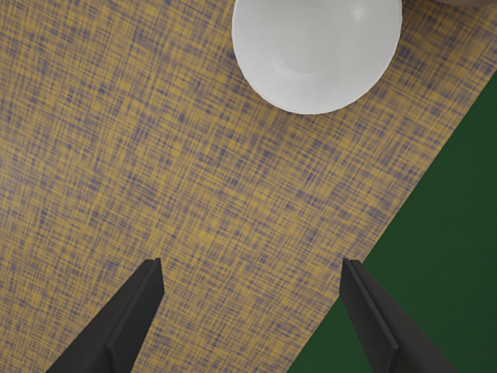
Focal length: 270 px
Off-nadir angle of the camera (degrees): 15 deg
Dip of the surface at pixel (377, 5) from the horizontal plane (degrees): 58 deg
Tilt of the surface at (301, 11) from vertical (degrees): 87 deg
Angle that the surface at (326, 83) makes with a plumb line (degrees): 50 deg
